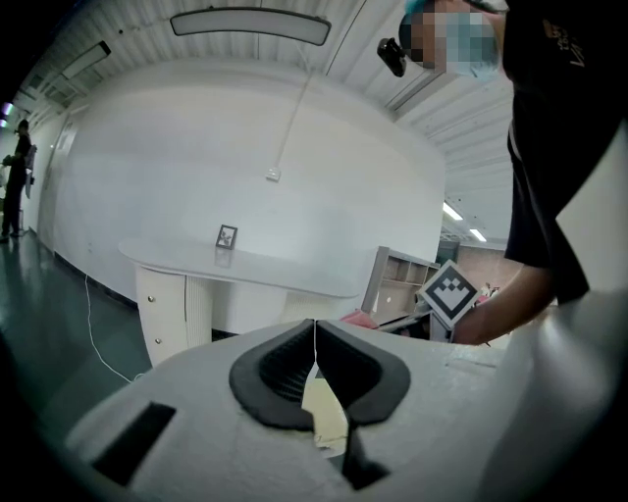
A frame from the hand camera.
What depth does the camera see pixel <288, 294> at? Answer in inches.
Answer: 27.5 in
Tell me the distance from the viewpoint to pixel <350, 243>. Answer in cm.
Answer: 116.0 cm
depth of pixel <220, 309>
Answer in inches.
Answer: 37.6 in
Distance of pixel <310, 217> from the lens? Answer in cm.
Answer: 105.4 cm
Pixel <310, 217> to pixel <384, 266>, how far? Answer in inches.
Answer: 27.9 in
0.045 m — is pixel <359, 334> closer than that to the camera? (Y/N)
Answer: N
